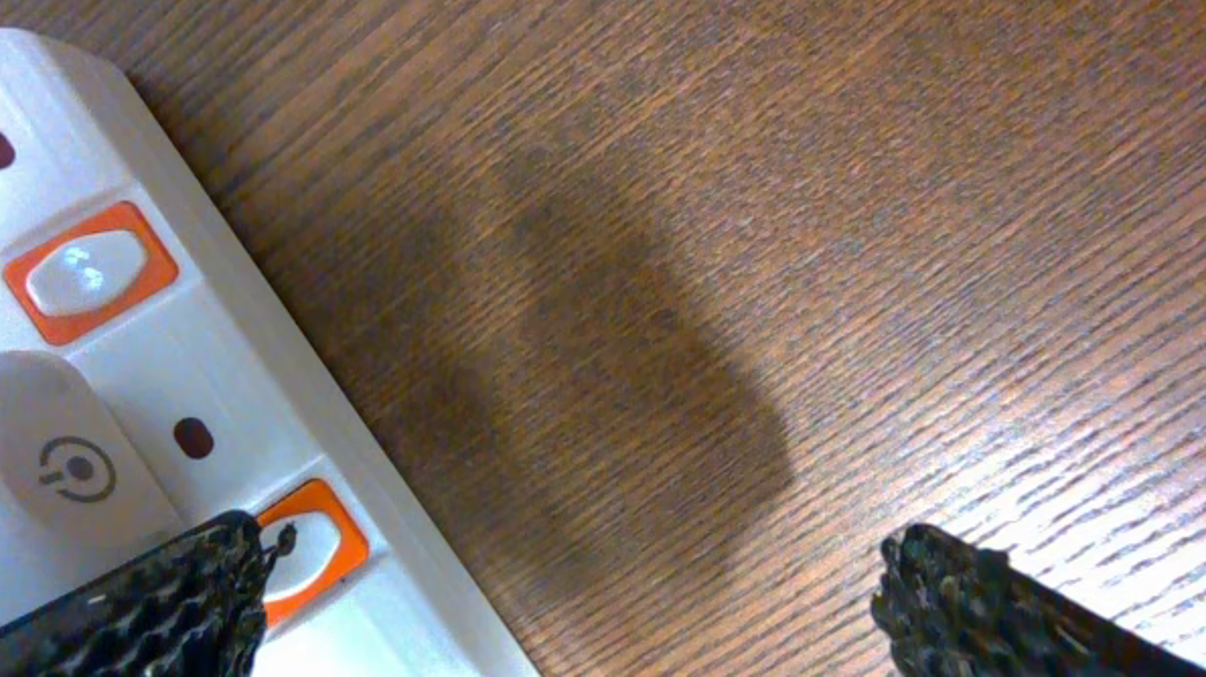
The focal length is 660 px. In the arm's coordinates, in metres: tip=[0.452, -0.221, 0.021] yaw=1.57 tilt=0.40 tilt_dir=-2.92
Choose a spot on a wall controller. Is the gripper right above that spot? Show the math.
Wall controller: pixel (124, 341)
Spot straight below the gripper: (597, 491)
Gap right in the picture ≈ -0.073 m
Gap up in the picture ≈ 0.029 m
Picture right, in the arm's axes = (cos(yaw), sin(yaw)) = (cos(1.57), sin(1.57)) = (0.001, 1.000)
Picture up, in the arm's axes = (-sin(yaw), cos(yaw)) = (-1.000, 0.001)
Move = gap right × picture right + gap up × picture up = -0.073 × (0.001, 1.000) + 0.029 × (-1.000, 0.001) = (-0.029, -0.073) m
Goal = tip + move = (0.452, -0.221) + (-0.029, -0.073) = (0.423, -0.294) m
Length of the move = √((-0.029)² + (-0.073)²) = 0.079 m
Lined up (within 0.02 m)? 0.079 ≥ 0.02, so no
